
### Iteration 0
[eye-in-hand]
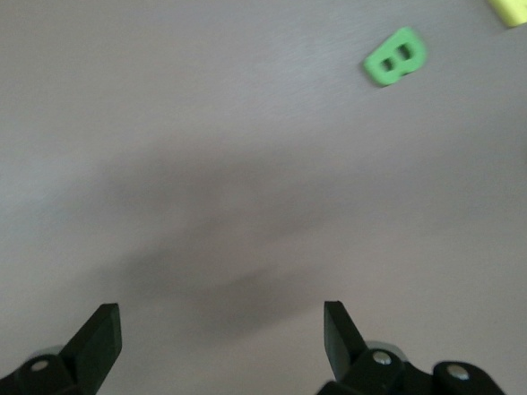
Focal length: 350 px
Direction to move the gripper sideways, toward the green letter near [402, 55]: right.
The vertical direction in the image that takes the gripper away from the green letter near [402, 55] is down.

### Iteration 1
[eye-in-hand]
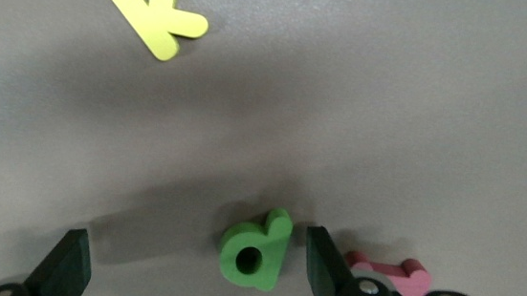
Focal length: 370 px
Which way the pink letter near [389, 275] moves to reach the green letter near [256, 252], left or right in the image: left.
